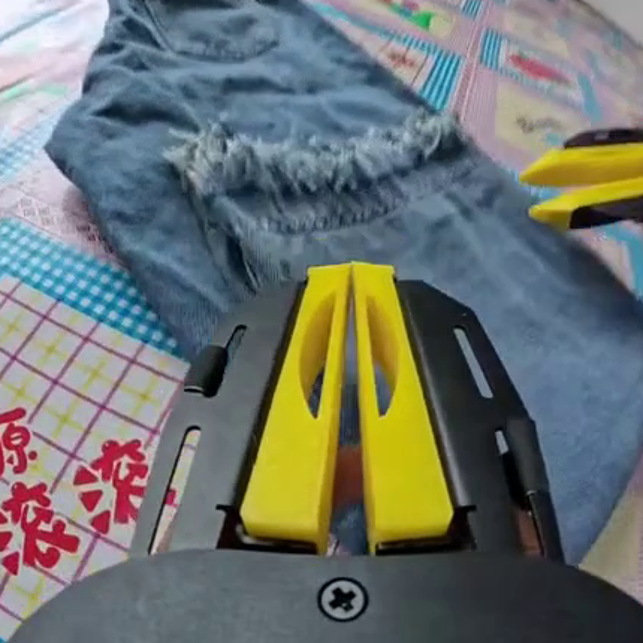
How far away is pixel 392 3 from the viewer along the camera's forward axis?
565 millimetres

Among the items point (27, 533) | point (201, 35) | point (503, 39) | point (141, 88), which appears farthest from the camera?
point (503, 39)

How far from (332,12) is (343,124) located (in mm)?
311

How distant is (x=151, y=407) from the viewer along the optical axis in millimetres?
193

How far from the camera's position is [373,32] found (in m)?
0.477

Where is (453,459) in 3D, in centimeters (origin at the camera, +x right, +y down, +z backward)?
(2.4, 2.6, -7.2)

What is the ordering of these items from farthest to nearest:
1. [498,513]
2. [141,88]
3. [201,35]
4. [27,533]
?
1. [201,35]
2. [141,88]
3. [27,533]
4. [498,513]

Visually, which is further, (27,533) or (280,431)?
(27,533)

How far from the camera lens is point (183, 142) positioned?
244 mm

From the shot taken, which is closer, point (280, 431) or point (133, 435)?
point (280, 431)

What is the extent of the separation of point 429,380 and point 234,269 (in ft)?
0.485

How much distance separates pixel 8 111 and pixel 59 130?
0.113m

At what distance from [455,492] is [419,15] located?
0.743 meters

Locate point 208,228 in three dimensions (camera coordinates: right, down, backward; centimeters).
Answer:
(-6.2, -5.0, -21.9)

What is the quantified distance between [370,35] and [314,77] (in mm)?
191

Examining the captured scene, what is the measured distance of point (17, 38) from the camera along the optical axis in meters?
0.321

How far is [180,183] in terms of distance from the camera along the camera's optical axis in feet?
0.752

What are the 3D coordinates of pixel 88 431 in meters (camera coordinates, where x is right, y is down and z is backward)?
(-0.110, 0.053, -0.180)

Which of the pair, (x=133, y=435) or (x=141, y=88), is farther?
(x=141, y=88)

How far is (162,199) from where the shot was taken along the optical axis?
22.2cm

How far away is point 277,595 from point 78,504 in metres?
0.159

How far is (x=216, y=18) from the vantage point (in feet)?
1.183

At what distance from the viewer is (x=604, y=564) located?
0.196m
